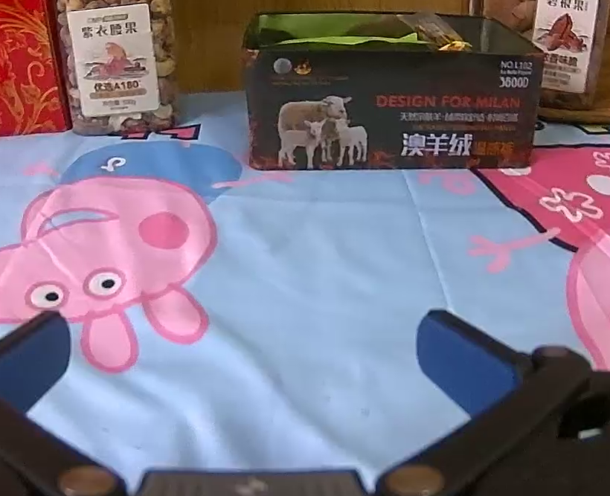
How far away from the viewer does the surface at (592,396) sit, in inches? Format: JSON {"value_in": 3.4}
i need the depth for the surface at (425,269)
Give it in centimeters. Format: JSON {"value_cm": 27.6}
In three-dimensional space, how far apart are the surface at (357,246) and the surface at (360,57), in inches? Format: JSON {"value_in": 4.5}
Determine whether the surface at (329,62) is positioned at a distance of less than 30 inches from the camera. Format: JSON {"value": true}
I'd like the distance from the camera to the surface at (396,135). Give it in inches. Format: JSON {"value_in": 13.5}
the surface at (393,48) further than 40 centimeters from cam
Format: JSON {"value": false}
